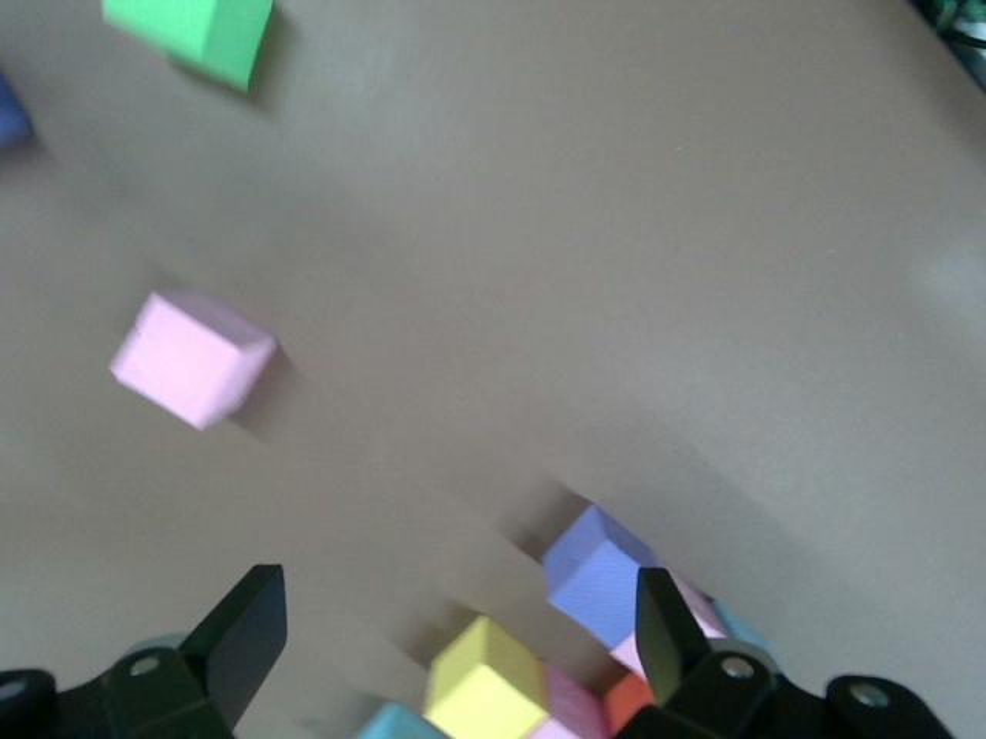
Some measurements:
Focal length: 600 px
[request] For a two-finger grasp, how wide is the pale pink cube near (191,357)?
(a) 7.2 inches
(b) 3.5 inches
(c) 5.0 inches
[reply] b
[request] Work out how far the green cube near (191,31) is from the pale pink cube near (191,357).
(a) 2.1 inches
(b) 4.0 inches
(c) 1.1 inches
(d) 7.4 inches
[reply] d
